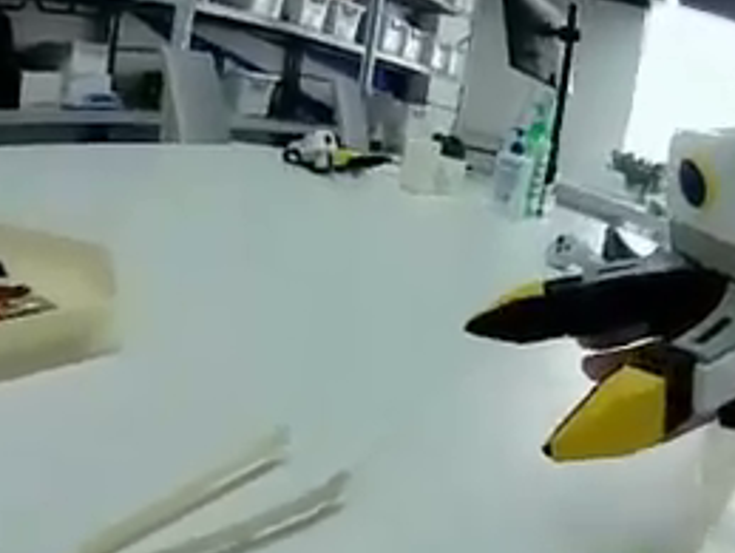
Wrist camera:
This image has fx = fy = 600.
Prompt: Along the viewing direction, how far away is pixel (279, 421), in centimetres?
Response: 34 centimetres

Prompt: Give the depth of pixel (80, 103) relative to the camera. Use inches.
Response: 91 inches

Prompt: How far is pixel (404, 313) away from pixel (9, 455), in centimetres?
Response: 39 centimetres

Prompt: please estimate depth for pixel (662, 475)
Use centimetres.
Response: 38 centimetres

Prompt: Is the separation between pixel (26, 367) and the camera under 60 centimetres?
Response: yes

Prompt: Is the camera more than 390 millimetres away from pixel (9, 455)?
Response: no

